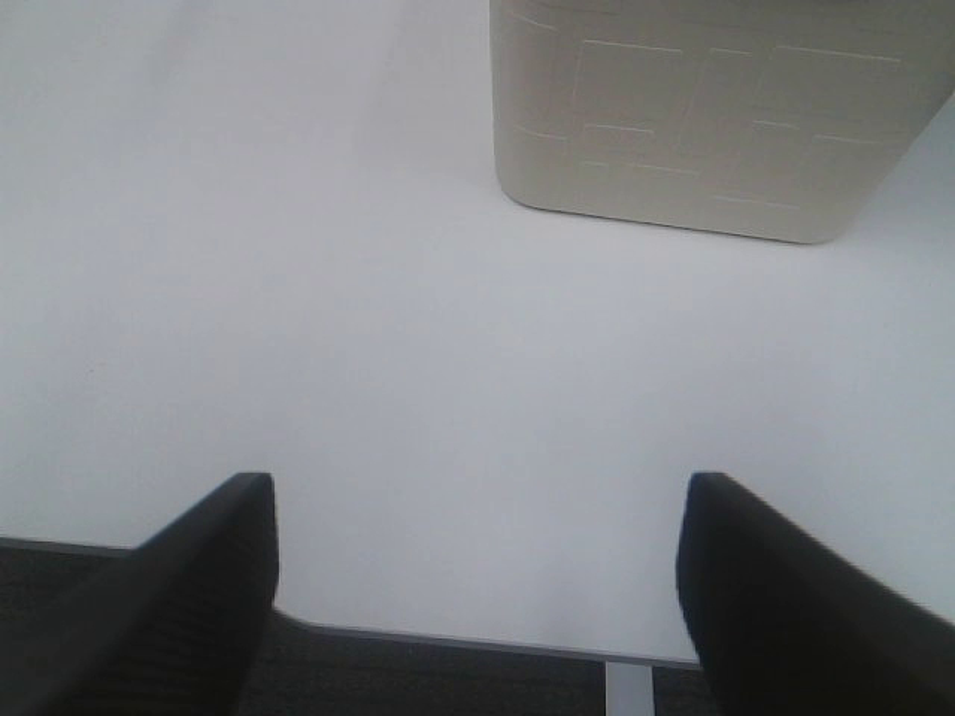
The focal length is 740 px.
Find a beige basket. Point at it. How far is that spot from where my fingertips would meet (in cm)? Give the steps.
Where the fingertips would meet: at (479, 526), depth ≈ 12.0 cm
Beige basket: at (702, 121), depth ≈ 34.6 cm
Ahead = object depth − fingertip depth = 34.6 − 12.0 = 22.6 cm
Right of the fingertips ≈ 10.3 cm
Down from the fingertips ≈ -12.8 cm
Distance = √(ahead² + right² + down²) = √(22.6² + 10.3² + (-12.8)²) = 27.9 cm
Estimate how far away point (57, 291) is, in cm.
38.8
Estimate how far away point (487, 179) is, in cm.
44.1
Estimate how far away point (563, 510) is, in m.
0.325
